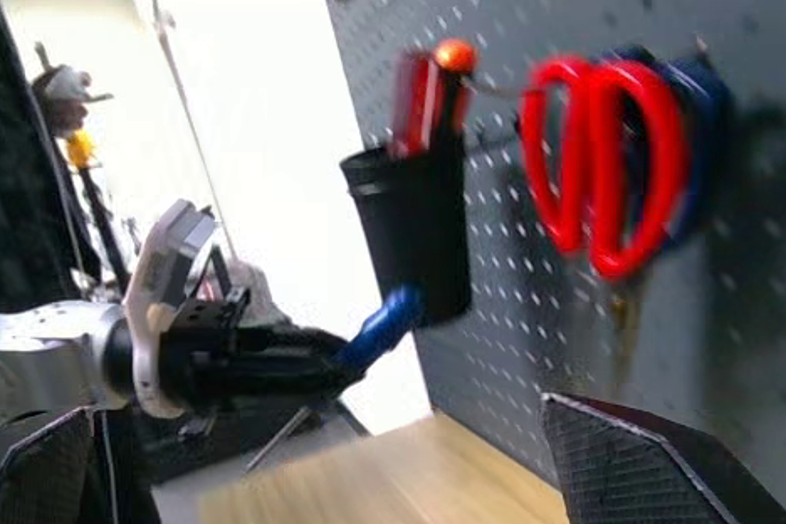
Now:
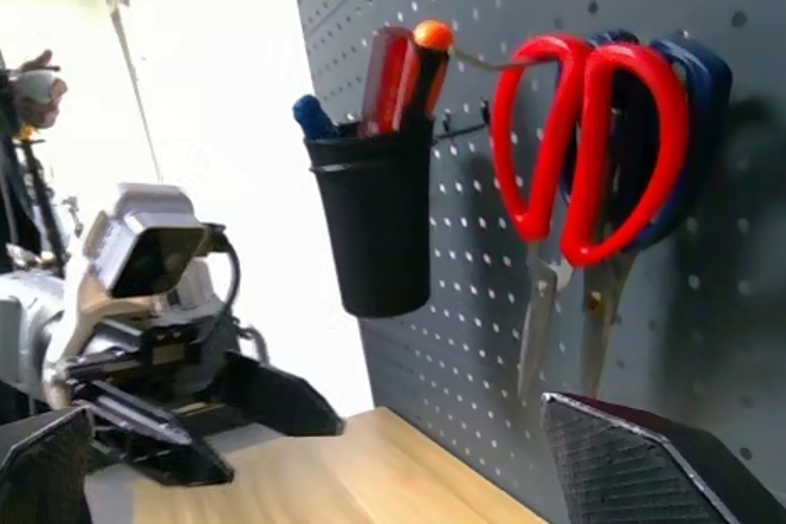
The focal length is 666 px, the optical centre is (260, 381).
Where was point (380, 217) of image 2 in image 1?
[418, 232]
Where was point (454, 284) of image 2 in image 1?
[499, 291]
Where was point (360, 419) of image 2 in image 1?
[417, 425]
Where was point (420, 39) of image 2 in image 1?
[443, 60]
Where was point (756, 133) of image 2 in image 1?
[775, 138]
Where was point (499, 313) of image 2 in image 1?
[545, 318]
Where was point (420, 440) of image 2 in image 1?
[477, 444]
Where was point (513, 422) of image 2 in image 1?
hidden
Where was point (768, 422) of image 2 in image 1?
out of view
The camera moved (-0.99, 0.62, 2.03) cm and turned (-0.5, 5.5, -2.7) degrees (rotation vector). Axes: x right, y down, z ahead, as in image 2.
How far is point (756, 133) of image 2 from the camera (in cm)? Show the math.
In image 1: (775, 138)
Lens distortion: small
Corrected for the turn = (775, 138) rotated by (0.5, -5.5, 2.7) degrees = (691, 169)
Shift in x = 691 - 756 = -65 px
Pixels from centre = 691 - 260 = 431 px
Depth = (focal length · move right - pixels from centre · move ahead) / shift = (666 · (-0.99) - 431 · 2.03) / (-65) = (-659.34 - 874.93) / (-65) = -1534.27 / (-65) = 23.6 cm
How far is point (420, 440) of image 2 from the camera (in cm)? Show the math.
In image 1: (477, 444)
Lens distortion: small
Corrected for the turn = (477, 444) rotated by (0.5, -5.5, 2.7) degrees = (405, 445)
Shift in x = 405 - 420 = -15 px
Pixels from centre = 405 - 260 = 145 px
Depth = (focal length · move right - pixels from centre · move ahead) / shift = (666 · (-0.99) - 145 · 2.03) / (-15) = (-659.34 - 294.35) / (-15) = -953.69 / (-15) = 63.6 cm
